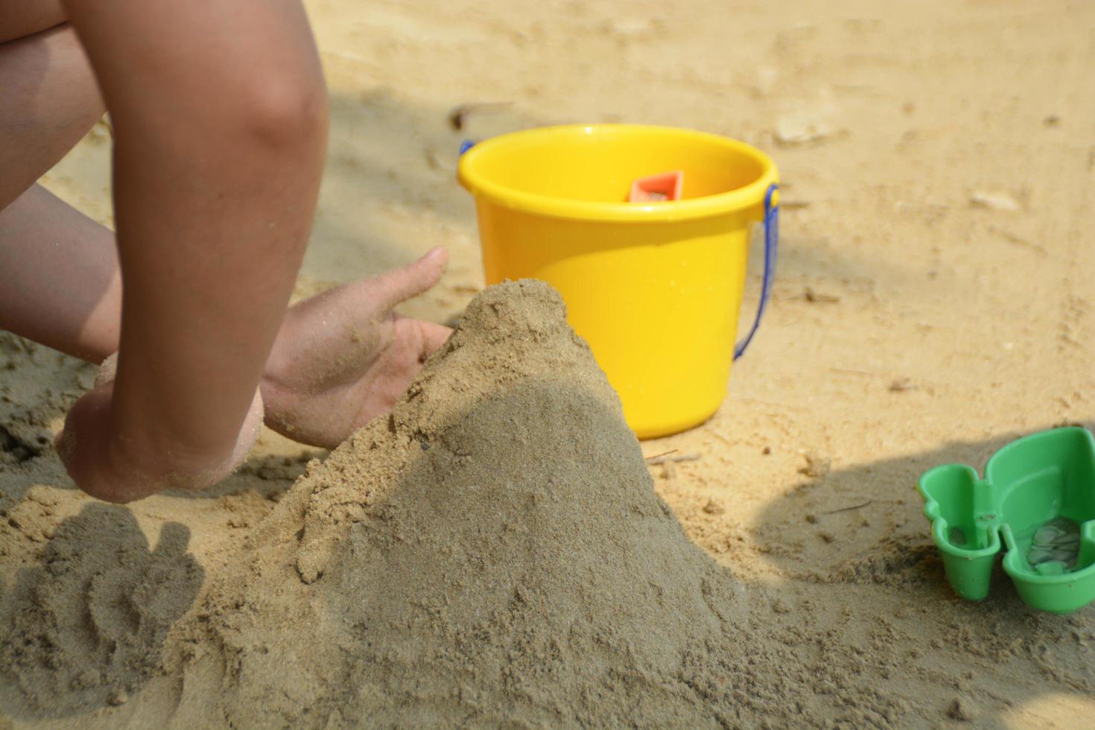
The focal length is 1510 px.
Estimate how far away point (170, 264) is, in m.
0.498
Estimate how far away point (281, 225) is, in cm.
50.5
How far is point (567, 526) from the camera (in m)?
0.635
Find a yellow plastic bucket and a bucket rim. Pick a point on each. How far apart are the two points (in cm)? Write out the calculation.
Yellow plastic bucket: at (633, 252), depth: about 79.7 cm
Bucket rim: at (621, 207), depth: about 78.0 cm
Offset in the image plane: about 2.3 cm
Depth offset = 79.7 - 78.0 = 1.7 cm
Straight-line distance = sqrt(offset in the image plane^2 + depth offset^2) = sqrt(2.3^2 + 1.7^2) = 2.9 cm
